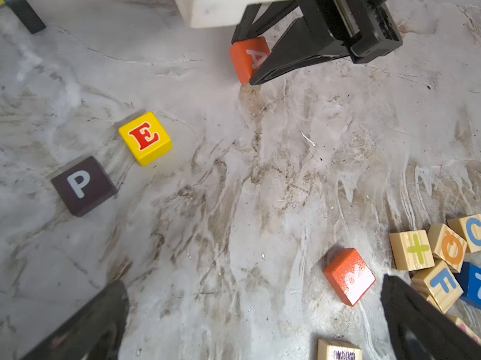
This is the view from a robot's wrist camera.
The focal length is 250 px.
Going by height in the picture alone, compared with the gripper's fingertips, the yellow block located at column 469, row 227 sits higher.
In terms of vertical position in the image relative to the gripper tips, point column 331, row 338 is further down.
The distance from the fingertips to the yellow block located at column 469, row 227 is 0.255 metres.
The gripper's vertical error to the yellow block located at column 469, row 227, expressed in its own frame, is 0.087 metres down.
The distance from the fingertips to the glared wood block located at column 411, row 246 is 0.190 metres.
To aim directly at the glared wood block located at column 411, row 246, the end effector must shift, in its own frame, down.
